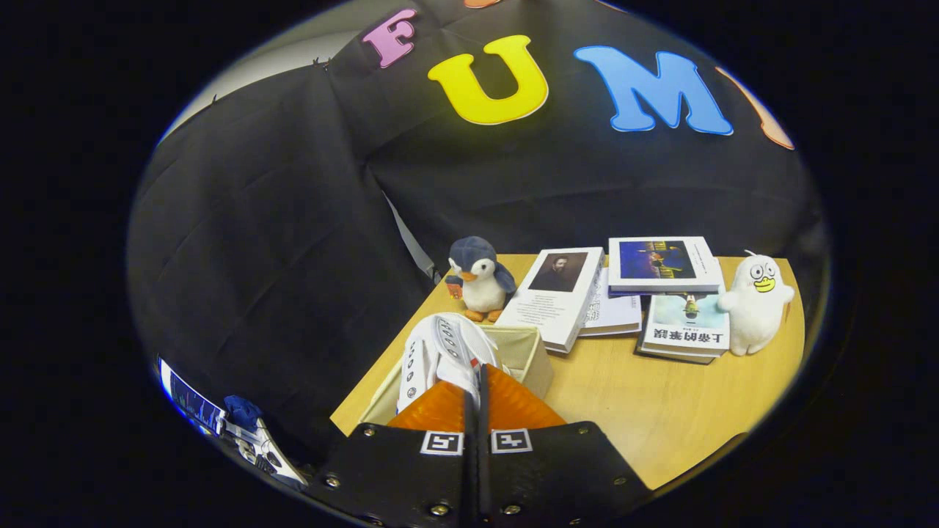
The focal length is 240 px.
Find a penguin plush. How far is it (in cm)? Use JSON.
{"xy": [487, 279], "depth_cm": 51.0}
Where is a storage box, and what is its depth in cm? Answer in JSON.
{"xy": [523, 354], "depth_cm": 35.1}
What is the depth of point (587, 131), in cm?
44.9
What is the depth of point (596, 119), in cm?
41.2
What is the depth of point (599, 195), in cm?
56.7
